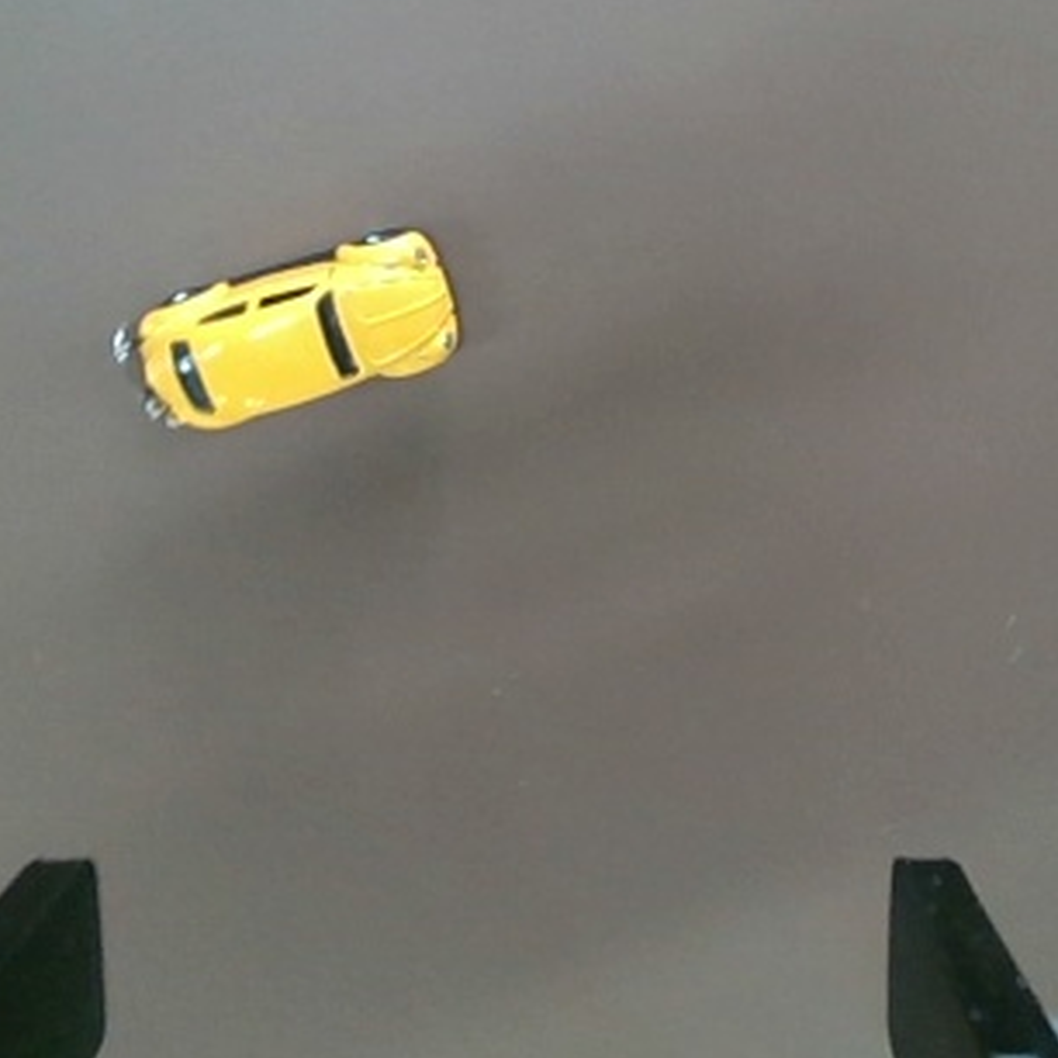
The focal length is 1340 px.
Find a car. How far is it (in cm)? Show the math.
Position in the image: (295, 330)
Endpoints: (139, 378), (452, 289)
Size in the image = sqrt((452 - 139)^2 + (378 - 289)^2) = 325 px
True size ≈ 11.0 cm
Depth = focal length * true size / size in the image = 1340 * 11.0 / 325 = 45.4 cm
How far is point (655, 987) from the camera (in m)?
0.577
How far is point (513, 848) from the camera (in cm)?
54.6
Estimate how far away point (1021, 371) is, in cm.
50.3
